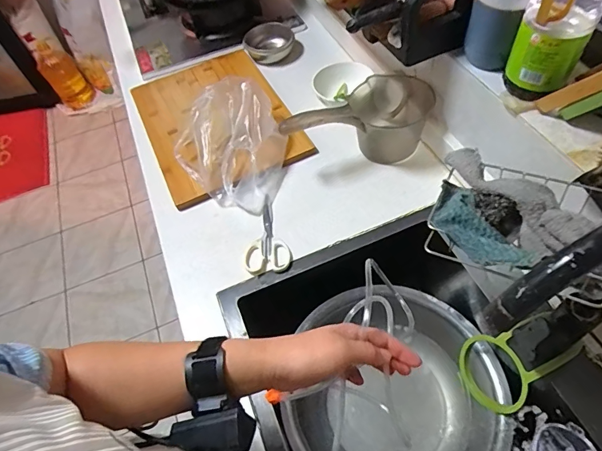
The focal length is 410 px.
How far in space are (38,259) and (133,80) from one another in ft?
3.69

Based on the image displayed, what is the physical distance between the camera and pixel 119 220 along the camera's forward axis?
175.2 centimetres

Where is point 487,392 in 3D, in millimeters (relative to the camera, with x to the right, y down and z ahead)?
(293, 263, 637)

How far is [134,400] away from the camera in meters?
0.37

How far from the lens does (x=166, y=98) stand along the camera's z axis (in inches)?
35.90

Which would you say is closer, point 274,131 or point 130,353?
point 130,353

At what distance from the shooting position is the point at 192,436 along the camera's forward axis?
354 mm

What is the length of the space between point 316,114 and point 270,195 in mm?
176

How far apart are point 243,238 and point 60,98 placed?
1.83 m

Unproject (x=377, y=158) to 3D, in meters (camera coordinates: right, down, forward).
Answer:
(0.145, -0.128, 0.782)

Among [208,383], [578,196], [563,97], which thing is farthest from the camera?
[563,97]

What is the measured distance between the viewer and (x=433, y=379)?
2.340 feet

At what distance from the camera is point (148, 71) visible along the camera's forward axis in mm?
978

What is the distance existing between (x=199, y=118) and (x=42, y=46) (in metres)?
1.46

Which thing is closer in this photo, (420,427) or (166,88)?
(420,427)

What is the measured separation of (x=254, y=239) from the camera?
28.06 inches

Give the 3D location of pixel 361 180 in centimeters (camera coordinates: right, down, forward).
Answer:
(11.3, -8.4, 76.8)

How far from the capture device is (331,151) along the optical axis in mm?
807

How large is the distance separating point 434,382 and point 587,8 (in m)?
0.59

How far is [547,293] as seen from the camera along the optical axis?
0.922ft

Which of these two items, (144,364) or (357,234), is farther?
(357,234)

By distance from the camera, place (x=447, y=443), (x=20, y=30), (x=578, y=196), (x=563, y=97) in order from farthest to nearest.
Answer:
(x=20, y=30), (x=447, y=443), (x=563, y=97), (x=578, y=196)

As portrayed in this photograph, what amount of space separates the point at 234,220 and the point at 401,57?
1.277 ft
